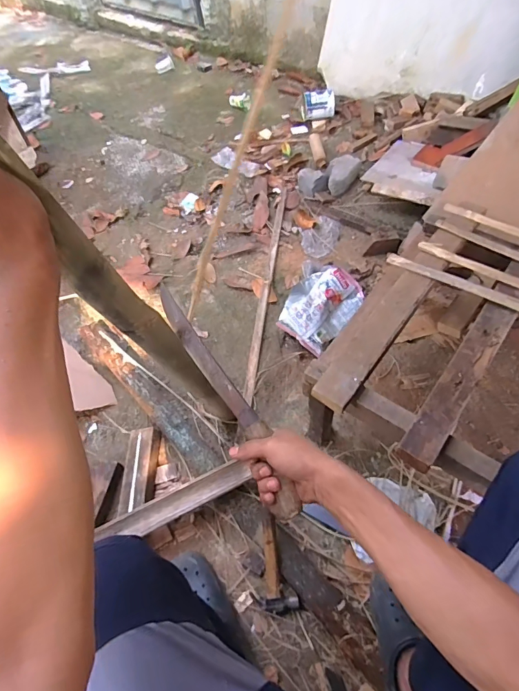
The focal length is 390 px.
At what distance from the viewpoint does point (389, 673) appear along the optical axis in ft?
2.089

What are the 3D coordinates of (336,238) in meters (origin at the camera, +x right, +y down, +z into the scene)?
(0.261, -0.366, 1.342)

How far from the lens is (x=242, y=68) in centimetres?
201.7

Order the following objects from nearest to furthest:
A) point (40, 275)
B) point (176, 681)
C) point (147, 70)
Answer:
1. point (40, 275)
2. point (176, 681)
3. point (147, 70)

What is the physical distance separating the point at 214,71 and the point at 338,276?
62.59 inches

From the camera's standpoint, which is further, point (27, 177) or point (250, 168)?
point (250, 168)

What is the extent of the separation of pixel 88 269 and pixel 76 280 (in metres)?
0.016

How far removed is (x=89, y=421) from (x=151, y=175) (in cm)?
108.2

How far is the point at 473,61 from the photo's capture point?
1465 millimetres

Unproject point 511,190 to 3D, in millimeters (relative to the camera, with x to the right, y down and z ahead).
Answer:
(776, -478, 1214)

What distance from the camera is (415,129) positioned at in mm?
1446

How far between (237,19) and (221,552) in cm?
241.5

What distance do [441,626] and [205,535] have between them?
2.007 feet

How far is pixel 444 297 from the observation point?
116.1cm

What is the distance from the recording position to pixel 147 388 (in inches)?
40.75

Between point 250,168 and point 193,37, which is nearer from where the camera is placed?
point 250,168

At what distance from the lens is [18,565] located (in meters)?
0.213

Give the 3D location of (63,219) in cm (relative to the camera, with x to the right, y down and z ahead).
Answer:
(-16.2, -10.4, 32.4)

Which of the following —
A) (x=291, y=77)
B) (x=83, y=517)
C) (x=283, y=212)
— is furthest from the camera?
(x=291, y=77)

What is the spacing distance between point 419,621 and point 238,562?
1.796 ft

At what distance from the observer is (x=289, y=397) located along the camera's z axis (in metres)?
1.049

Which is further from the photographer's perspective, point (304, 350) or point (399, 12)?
point (399, 12)

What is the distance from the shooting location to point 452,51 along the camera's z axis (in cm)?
151.0
